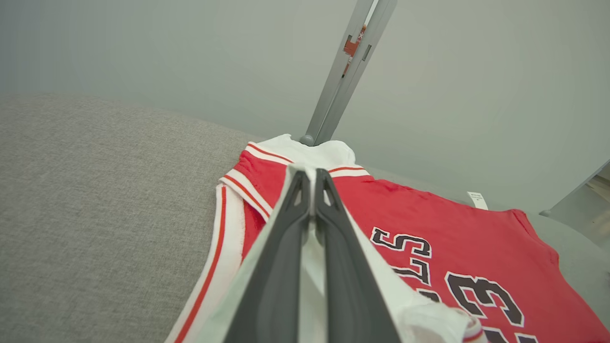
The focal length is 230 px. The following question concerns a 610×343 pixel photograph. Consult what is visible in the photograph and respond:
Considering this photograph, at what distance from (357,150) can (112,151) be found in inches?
22.63

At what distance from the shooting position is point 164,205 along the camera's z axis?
0.576 ft

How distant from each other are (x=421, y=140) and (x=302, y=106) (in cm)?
35.6

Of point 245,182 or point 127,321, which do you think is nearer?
point 127,321

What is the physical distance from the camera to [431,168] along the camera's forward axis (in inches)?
28.45

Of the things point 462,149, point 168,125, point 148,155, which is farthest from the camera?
point 462,149

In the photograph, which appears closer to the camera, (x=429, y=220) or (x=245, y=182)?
(x=245, y=182)

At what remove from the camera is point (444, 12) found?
0.478m

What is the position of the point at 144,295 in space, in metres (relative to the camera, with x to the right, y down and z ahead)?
(-0.091, 0.074, 0.127)

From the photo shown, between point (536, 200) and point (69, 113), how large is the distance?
127.8cm

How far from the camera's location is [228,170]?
231 millimetres

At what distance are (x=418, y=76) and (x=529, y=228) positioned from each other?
15.25 inches

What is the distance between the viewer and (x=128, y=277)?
0.131 meters

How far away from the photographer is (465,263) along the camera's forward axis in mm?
232

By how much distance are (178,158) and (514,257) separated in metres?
0.396

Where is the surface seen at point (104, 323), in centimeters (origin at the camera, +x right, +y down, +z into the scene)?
(-10.2, 8.1, 11.1)

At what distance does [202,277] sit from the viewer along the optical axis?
144 mm

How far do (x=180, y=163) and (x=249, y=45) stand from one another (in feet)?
1.285

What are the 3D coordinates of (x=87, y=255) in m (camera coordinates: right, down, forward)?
(-0.130, 0.055, 0.132)

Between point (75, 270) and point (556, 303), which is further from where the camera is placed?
point (556, 303)

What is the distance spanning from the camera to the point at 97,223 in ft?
0.488

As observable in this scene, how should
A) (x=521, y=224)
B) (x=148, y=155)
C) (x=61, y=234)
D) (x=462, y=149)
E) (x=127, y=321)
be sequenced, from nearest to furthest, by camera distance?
1. (x=127, y=321)
2. (x=61, y=234)
3. (x=148, y=155)
4. (x=521, y=224)
5. (x=462, y=149)

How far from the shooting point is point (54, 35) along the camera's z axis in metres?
0.479
